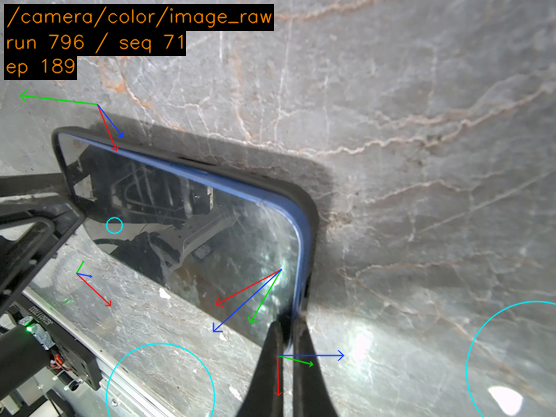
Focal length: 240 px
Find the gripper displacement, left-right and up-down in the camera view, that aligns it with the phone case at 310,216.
You'd go 9 mm to the right and 45 mm up.
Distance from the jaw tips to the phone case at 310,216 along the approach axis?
Something like 10 mm.
